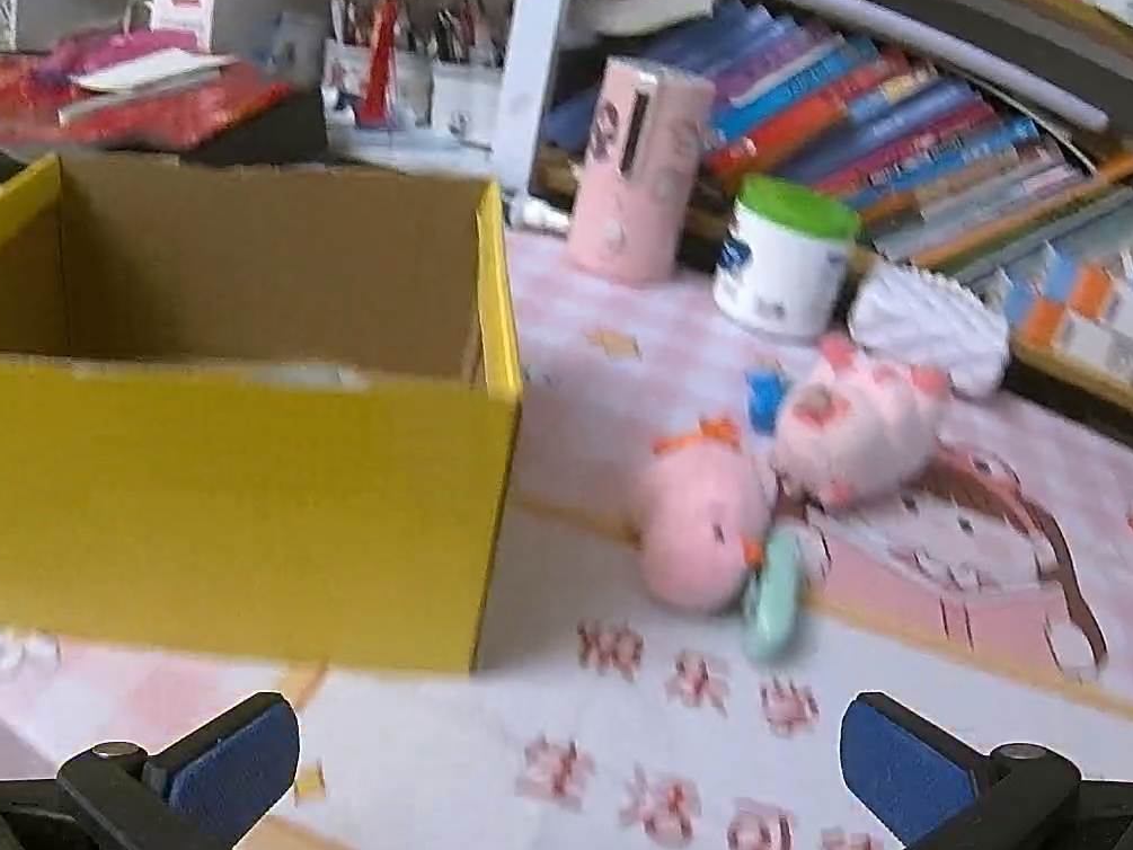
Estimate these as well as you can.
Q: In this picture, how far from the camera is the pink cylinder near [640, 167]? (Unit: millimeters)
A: 565 mm
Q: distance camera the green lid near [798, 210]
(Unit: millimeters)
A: 549 mm
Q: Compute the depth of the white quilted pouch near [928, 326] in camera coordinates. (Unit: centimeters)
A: 56.5 cm
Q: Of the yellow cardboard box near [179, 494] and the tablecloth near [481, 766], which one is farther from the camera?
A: The tablecloth
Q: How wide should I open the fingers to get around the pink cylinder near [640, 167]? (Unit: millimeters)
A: 83 mm
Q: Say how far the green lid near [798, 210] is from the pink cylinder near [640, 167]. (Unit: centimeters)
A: 11.6 cm
